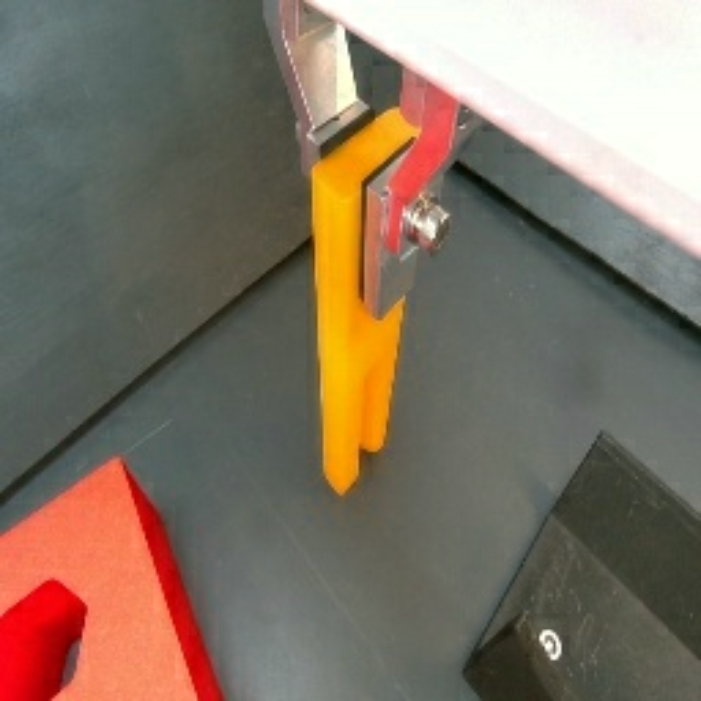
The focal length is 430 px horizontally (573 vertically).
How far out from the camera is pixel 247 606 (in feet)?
0.68

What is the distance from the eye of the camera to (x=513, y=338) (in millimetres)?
281

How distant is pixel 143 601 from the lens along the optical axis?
0.529ft

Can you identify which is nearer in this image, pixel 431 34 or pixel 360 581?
pixel 431 34

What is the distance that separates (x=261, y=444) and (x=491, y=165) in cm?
24.3

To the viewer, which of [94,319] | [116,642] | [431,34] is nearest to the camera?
[431,34]

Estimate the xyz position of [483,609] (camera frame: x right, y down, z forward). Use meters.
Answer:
(0.068, 0.094, 0.206)

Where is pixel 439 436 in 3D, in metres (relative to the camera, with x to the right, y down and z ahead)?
(0.056, 0.038, 0.248)

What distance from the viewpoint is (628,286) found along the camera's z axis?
30.0cm

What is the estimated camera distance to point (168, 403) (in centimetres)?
25.9

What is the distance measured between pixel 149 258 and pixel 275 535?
14.5 cm

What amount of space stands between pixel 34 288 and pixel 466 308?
0.26m

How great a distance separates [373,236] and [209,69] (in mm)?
203

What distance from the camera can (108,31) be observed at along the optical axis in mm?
242

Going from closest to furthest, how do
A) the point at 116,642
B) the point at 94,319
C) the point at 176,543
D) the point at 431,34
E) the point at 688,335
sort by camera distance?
the point at 431,34 < the point at 116,642 < the point at 176,543 < the point at 94,319 < the point at 688,335

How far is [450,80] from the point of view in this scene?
75 mm

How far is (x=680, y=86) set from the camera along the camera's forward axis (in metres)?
0.06

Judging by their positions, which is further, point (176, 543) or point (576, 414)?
point (576, 414)

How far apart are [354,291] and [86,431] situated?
0.19m

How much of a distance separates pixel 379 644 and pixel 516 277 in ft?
0.68

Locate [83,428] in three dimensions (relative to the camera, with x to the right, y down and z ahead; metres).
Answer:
(-0.153, 0.035, 0.250)

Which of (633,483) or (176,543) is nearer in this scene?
(633,483)

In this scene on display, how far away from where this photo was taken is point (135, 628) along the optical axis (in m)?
0.16
